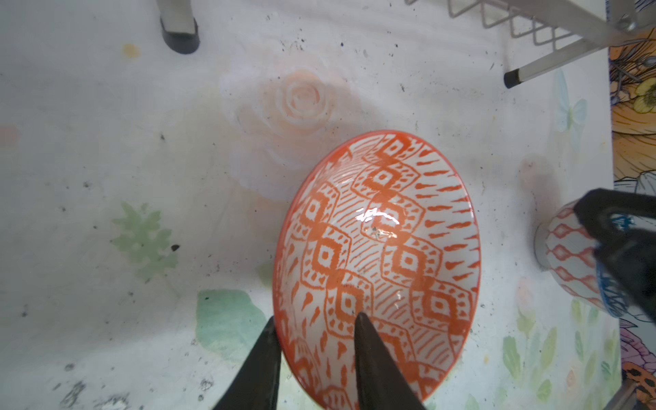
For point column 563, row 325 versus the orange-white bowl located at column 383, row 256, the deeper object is point column 563, row 325.
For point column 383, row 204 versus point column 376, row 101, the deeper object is point column 376, row 101.
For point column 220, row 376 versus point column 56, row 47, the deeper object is point column 220, row 376.
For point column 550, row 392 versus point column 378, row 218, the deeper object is point column 550, row 392.
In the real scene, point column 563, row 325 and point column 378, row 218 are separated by 35 cm, point to point.
